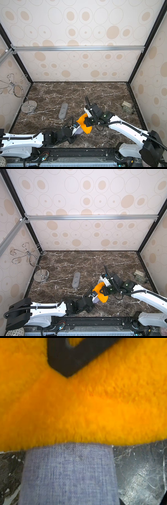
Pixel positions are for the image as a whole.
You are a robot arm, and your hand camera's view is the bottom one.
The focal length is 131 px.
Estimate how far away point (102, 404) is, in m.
0.073
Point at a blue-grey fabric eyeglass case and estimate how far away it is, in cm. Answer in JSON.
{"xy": [66, 492], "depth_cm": 6.8}
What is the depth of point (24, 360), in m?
0.067
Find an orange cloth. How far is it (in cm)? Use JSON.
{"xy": [66, 400], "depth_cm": 7.3}
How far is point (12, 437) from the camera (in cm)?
7.0
